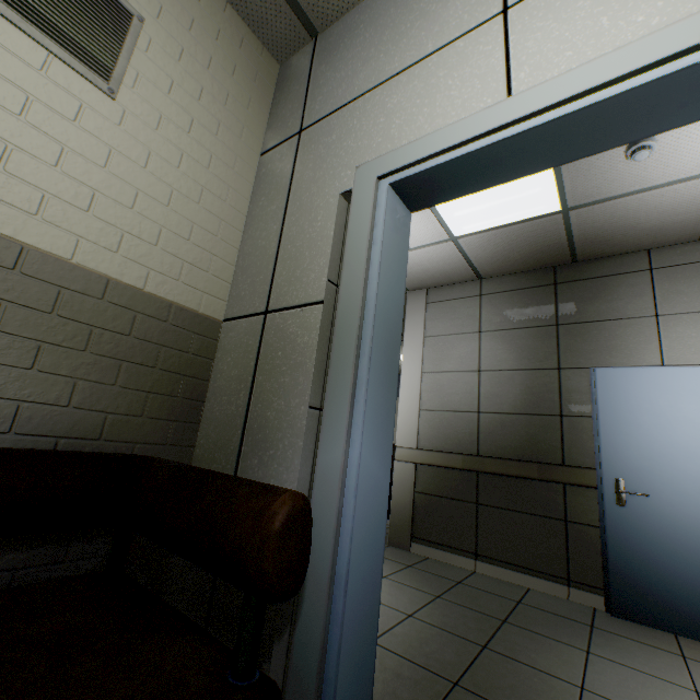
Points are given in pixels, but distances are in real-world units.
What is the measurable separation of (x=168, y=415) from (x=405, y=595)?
7.94 feet

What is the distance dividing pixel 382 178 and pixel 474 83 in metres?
0.43

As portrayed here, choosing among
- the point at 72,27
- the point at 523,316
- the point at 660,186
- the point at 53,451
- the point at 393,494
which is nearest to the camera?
the point at 53,451

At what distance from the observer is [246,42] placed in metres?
1.97

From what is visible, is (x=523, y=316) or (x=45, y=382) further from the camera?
(x=523, y=316)

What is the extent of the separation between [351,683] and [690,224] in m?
4.18

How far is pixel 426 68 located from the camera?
54.3 inches

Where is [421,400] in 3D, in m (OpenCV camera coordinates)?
(0.91, 0.65, 4.46)

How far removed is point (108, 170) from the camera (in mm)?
1364

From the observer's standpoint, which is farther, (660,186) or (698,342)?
(698,342)

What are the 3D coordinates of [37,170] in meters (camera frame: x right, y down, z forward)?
(-1.06, -0.61, 1.19)

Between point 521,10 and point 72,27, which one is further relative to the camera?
point 72,27

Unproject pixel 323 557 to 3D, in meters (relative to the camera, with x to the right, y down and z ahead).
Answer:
(-0.08, 0.61, 1.03)

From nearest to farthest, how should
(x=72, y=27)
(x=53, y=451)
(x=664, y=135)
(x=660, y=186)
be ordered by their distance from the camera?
1. (x=53, y=451)
2. (x=72, y=27)
3. (x=664, y=135)
4. (x=660, y=186)

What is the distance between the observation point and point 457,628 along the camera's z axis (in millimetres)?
2334

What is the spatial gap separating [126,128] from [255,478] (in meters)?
1.49

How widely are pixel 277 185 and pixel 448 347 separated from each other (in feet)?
10.6

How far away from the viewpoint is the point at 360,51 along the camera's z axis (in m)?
1.69

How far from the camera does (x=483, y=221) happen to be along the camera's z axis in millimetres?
3354

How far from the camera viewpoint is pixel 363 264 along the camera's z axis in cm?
126

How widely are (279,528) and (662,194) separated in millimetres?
3698

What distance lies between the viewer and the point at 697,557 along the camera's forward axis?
2.62m

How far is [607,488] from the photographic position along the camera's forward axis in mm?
2998
